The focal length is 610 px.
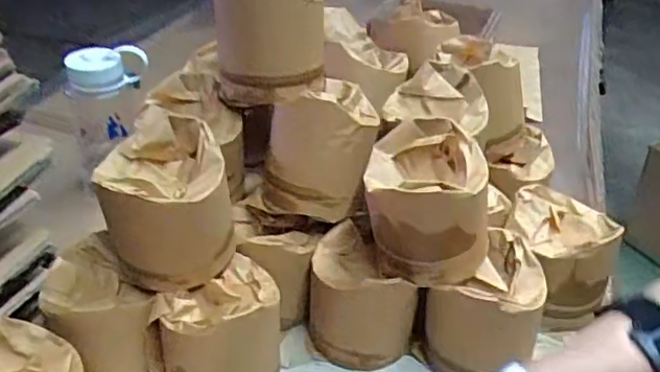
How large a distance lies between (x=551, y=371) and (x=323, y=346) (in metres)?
0.294

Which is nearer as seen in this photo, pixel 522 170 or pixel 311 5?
pixel 311 5

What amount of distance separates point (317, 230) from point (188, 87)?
0.199m

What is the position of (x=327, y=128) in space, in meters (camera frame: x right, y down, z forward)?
(-0.002, -0.052, 0.552)

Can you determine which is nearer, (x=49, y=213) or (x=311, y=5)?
(x=311, y=5)

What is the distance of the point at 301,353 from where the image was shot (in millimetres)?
603

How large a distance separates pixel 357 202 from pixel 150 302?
214mm

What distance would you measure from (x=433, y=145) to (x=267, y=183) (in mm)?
172

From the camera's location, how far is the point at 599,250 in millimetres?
566

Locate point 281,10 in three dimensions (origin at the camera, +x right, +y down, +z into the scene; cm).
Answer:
(-4.5, -16.2, 56.3)

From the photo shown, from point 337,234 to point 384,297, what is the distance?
0.298 feet

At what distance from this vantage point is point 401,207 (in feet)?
1.604

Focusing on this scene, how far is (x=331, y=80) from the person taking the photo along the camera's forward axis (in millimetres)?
648

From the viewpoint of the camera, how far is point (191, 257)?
0.506 meters

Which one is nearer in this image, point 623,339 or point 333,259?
point 623,339

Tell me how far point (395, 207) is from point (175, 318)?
0.664 feet

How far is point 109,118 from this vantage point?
2.805 ft

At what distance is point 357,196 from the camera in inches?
23.23

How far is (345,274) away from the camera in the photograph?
57.8cm

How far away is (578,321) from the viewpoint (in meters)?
0.610

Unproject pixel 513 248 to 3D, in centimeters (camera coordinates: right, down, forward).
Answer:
(17.3, 5.9, 57.6)

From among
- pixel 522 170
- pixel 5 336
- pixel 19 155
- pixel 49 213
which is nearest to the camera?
pixel 5 336

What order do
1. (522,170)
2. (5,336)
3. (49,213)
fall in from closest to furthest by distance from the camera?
(5,336) → (522,170) → (49,213)
